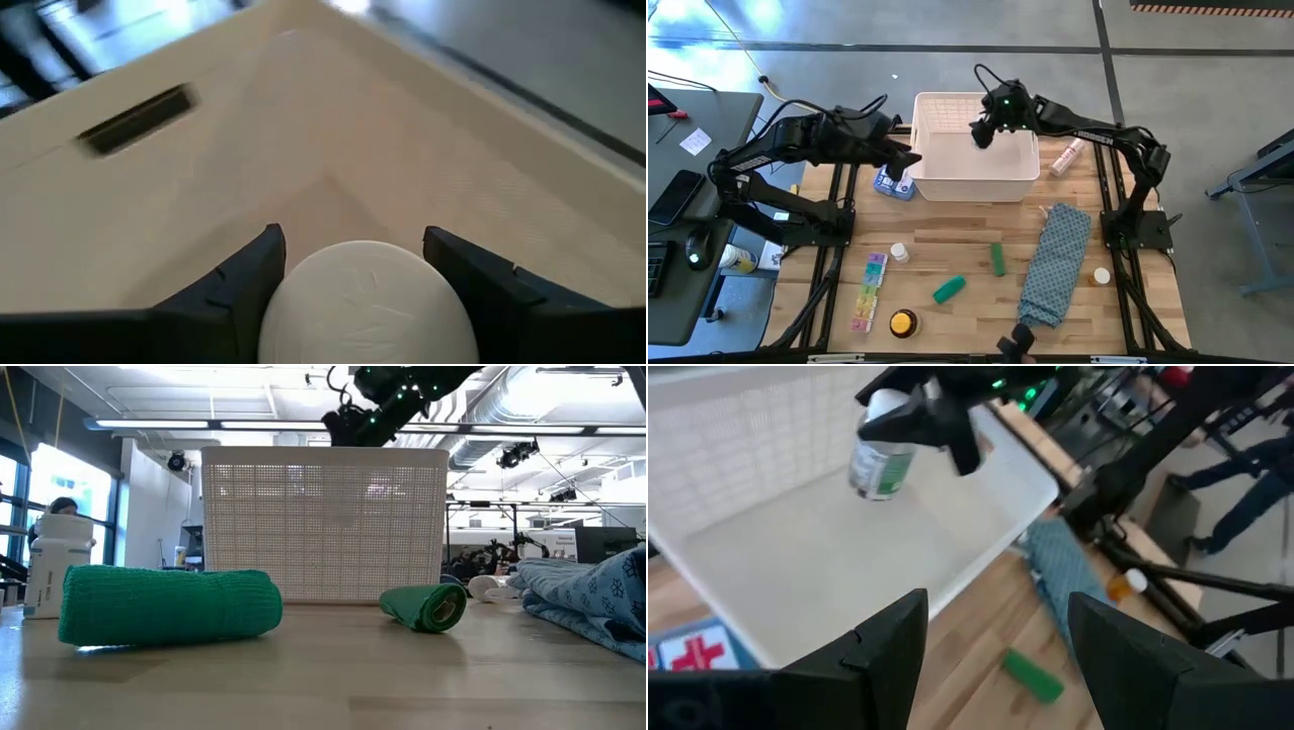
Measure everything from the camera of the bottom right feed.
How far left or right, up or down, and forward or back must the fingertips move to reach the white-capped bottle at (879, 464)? In the tool frame, the white-capped bottle at (879, 464) is offset from the fingertips by 11.1 centimetres left, 2.3 centimetres up and 26.3 centimetres forward.
